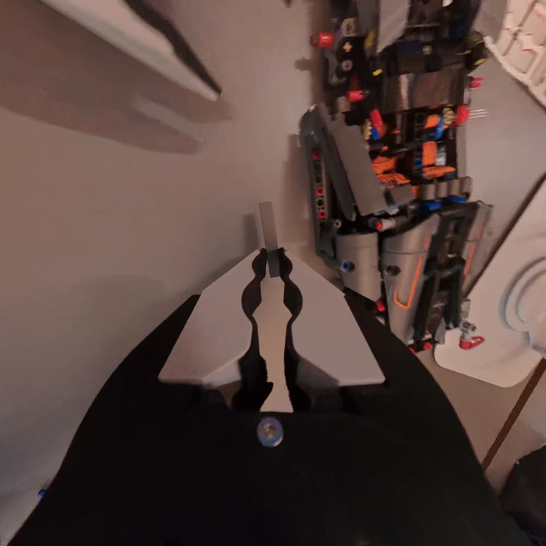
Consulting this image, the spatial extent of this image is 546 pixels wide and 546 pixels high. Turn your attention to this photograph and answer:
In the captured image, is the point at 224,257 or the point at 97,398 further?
the point at 224,257

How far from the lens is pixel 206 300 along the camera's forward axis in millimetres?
92

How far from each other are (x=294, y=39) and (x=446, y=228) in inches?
5.82

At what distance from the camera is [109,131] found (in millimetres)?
137

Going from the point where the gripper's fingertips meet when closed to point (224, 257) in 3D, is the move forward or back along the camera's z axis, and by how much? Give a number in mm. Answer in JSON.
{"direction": "forward", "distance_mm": 22}

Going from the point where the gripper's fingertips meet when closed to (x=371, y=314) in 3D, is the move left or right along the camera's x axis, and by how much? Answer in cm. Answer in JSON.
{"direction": "right", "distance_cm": 3.6}

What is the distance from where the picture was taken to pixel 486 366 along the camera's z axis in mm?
271

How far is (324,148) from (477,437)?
43.8cm

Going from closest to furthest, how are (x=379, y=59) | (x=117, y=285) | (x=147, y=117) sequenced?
1. (x=379, y=59)
2. (x=147, y=117)
3. (x=117, y=285)

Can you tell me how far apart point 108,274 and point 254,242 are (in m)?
0.105

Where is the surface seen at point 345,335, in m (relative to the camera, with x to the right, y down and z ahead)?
(0.024, 0.021, 0.077)

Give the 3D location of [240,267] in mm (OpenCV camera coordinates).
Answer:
(-16, -3, 112)

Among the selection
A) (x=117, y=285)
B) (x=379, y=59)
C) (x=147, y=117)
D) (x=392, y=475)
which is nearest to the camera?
(x=392, y=475)

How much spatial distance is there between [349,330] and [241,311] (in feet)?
0.129

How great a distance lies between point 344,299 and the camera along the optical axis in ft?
0.304

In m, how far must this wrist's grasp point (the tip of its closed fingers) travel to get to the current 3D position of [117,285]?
0.115

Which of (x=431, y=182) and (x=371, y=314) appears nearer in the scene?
(x=371, y=314)

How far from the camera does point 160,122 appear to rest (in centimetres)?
14.1

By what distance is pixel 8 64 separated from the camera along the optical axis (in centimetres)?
12.0

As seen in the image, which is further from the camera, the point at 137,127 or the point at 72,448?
the point at 137,127

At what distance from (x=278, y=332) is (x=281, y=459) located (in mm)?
160

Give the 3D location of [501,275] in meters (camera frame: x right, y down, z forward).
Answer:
(0.231, 0.003, 0.232)

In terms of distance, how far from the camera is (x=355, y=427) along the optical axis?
50 millimetres

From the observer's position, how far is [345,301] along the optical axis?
3.61 inches

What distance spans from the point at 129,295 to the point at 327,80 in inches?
8.02

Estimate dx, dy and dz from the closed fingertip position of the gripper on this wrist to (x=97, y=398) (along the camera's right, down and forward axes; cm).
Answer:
(-4.6, 4.7, -9.3)

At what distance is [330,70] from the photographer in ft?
0.462
